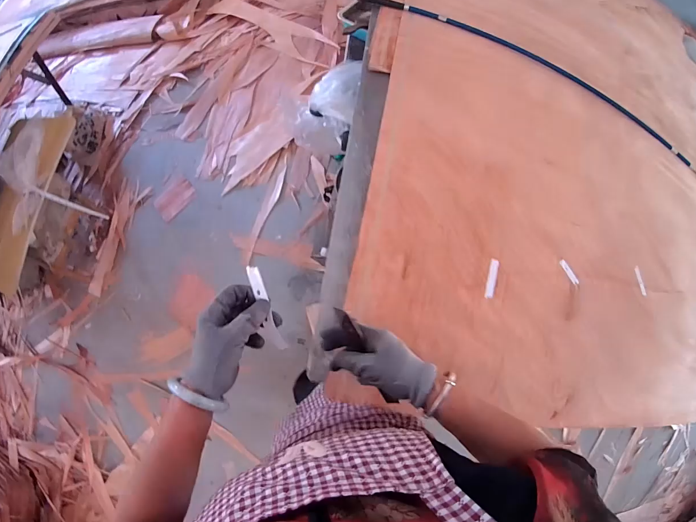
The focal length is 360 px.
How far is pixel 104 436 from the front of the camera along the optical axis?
3.598ft

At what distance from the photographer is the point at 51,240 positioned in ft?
2.934

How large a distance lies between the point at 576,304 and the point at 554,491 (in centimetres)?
44.4

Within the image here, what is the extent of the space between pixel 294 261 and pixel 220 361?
99.3cm

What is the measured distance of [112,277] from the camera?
1280 millimetres

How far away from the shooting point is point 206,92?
4.849 ft

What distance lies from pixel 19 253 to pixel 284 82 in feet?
4.398

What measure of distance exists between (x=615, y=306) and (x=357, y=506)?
23.89 inches

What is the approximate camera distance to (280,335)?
1256 mm

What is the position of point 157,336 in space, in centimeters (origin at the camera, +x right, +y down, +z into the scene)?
(-74.8, 29.9, 123.0)

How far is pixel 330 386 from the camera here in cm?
49.2

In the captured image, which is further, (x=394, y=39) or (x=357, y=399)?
(x=394, y=39)

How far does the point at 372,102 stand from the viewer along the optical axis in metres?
0.593

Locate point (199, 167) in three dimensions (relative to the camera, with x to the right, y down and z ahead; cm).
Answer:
(-64.1, -41.1, 140.7)

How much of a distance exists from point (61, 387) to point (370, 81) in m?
1.732

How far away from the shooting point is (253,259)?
133.6 centimetres

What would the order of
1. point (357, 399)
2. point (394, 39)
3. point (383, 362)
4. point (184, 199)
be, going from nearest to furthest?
point (383, 362) → point (357, 399) → point (394, 39) → point (184, 199)

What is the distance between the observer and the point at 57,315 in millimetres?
1216

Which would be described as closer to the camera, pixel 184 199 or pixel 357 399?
pixel 357 399

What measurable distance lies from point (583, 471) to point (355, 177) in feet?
1.677

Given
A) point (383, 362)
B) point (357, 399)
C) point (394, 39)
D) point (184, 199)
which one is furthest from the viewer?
point (184, 199)

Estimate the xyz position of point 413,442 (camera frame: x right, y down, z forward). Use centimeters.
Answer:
(6.0, 16.1, 28.2)
